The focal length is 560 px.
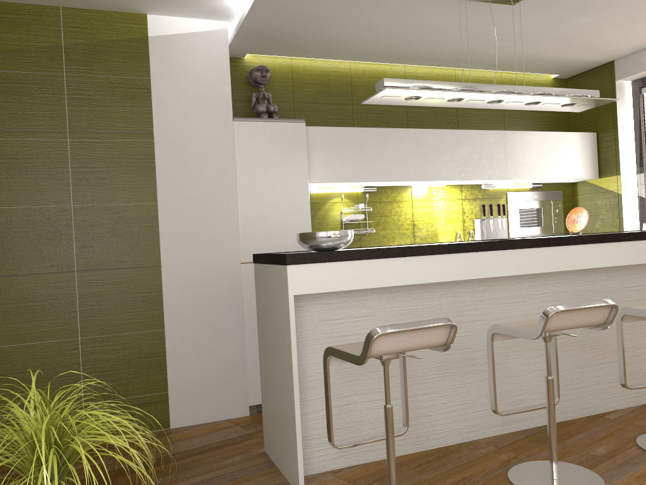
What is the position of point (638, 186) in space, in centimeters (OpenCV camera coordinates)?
(286, -51, 506)

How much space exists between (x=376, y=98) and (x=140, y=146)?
1.59 metres

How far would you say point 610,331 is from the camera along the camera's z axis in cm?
358

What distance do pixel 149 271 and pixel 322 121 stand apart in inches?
74.8

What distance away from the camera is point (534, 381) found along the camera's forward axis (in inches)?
132

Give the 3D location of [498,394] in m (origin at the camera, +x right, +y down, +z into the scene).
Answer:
(1.02, 0.89, 3.27)

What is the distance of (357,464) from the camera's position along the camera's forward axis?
2944mm

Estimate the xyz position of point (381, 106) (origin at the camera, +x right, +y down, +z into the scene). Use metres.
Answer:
(0.51, -1.18, 4.84)

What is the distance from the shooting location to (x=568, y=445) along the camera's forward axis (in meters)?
3.04

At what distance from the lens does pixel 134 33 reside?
12.1 ft

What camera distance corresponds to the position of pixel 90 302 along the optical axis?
11.7 ft

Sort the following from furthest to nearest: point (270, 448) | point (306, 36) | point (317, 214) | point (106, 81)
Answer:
point (317, 214), point (306, 36), point (106, 81), point (270, 448)

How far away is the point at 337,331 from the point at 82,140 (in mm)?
2050

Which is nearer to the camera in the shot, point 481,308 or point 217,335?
point 481,308

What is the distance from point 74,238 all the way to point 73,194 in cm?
28

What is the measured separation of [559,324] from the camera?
7.97ft

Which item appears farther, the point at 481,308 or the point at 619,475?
the point at 481,308

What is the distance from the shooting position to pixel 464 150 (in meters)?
4.73

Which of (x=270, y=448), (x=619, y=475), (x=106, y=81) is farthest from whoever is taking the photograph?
(x=106, y=81)

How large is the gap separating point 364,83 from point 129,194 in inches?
88.4

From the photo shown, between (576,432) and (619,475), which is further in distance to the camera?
(576,432)

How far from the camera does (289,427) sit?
2712 millimetres

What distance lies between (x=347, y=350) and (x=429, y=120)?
3.26m
